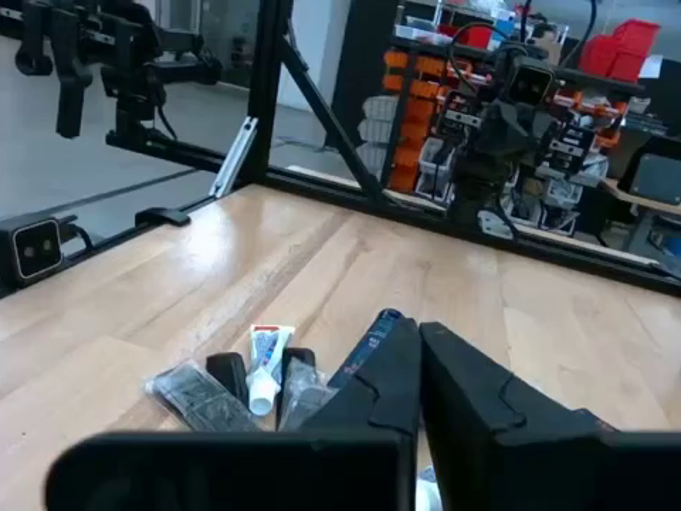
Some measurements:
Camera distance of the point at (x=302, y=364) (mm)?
362
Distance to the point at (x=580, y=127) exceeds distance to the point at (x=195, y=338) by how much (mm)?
160
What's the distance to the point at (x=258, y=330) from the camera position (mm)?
392
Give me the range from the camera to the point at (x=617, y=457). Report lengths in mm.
33
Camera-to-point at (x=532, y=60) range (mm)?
543
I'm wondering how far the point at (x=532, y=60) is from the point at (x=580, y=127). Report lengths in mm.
100
